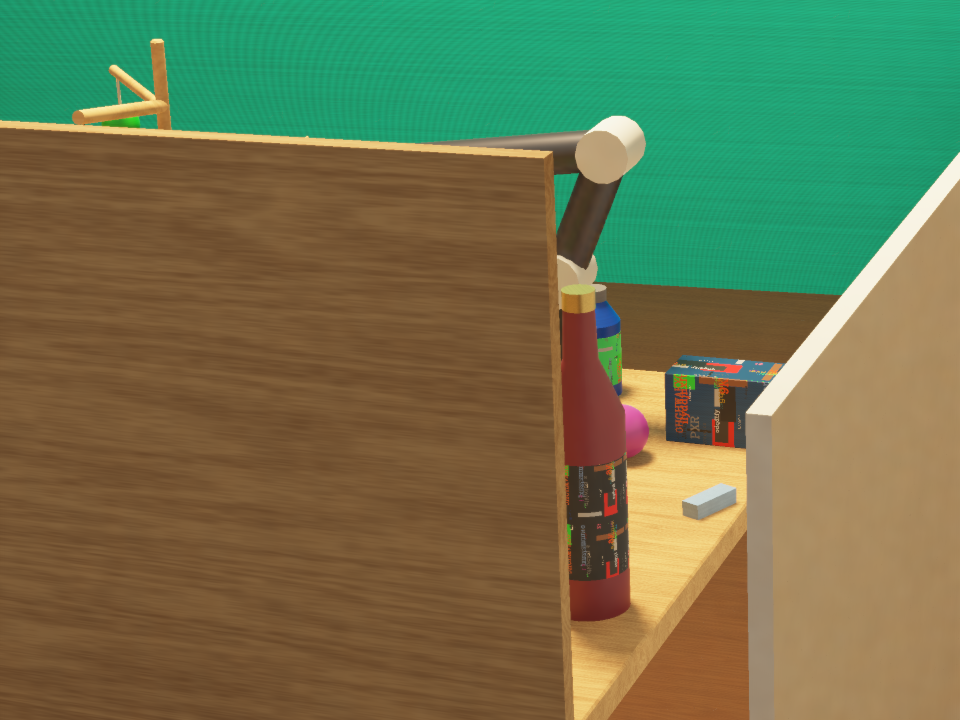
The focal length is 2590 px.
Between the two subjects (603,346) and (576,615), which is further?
(603,346)

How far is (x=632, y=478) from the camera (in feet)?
8.67

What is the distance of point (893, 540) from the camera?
2353mm

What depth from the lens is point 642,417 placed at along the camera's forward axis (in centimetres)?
267.8

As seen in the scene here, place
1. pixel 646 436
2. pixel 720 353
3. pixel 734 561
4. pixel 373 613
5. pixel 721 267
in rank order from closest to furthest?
1. pixel 373 613
2. pixel 646 436
3. pixel 734 561
4. pixel 720 353
5. pixel 721 267

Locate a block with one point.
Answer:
(709, 501)

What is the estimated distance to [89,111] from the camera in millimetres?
2474

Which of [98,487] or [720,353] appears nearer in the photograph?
[98,487]

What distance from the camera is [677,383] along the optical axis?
2.71 meters

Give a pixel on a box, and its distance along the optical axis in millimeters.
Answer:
(713, 398), 2699 millimeters

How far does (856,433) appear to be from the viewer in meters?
2.18

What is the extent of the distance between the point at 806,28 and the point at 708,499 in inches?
120.37

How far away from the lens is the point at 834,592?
2.15m

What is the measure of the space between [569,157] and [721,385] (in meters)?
0.28

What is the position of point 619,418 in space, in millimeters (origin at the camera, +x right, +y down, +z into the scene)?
(123, 52, 2278)

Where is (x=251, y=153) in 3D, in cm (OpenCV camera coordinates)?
(-17.7, -16.0, 200.7)

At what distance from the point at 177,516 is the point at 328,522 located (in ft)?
0.46

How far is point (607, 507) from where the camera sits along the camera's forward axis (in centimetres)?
229.2

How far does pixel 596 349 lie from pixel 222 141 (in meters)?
0.43
